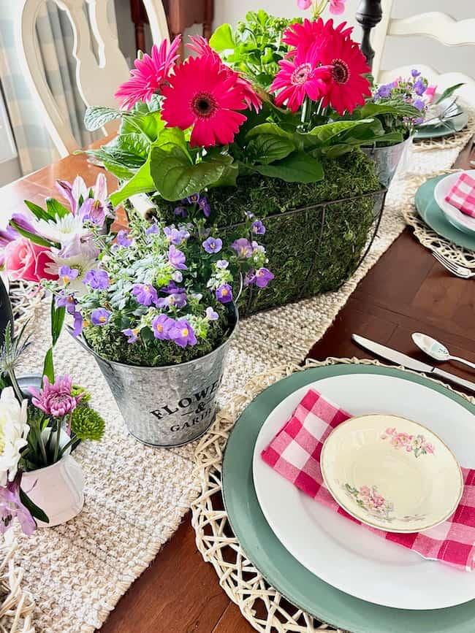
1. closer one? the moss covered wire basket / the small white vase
the small white vase
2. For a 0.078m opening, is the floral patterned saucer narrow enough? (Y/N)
N
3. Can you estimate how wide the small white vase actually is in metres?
0.075m
